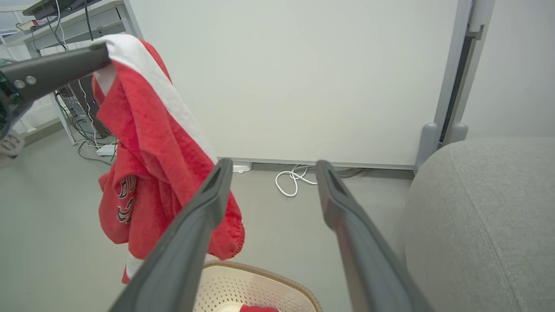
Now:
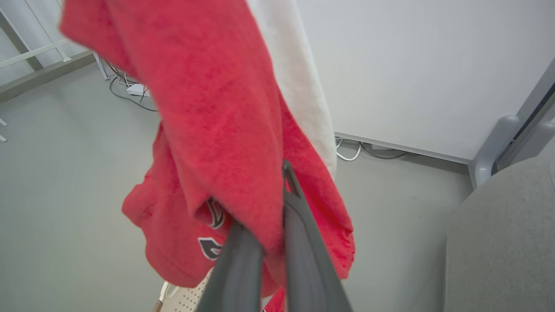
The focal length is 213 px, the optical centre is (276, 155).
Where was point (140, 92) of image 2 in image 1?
[111, 152]
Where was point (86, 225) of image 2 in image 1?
[58, 291]
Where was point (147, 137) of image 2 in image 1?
hidden
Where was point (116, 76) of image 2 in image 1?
[84, 140]
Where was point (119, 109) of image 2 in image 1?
[88, 171]
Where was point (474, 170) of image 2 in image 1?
[418, 173]
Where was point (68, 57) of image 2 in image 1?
[33, 127]
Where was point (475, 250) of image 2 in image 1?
[417, 229]
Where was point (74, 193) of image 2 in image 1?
[43, 261]
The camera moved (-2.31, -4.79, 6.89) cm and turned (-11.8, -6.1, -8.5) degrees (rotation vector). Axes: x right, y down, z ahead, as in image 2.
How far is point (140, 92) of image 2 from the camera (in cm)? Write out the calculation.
Match in image 1: (111, 152)
Lens distortion: small
Without the rotation = (111, 152) rotated by (11.8, 6.1, 8.5) degrees = (145, 87)
Parallax in x = 145 - 140 = 5 px, too small to triangulate
Depth ≈ 133.2 cm
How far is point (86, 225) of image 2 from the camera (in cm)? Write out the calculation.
Match in image 1: (58, 291)
Lens distortion: too large to triangulate
Depth ≈ 67.2 cm
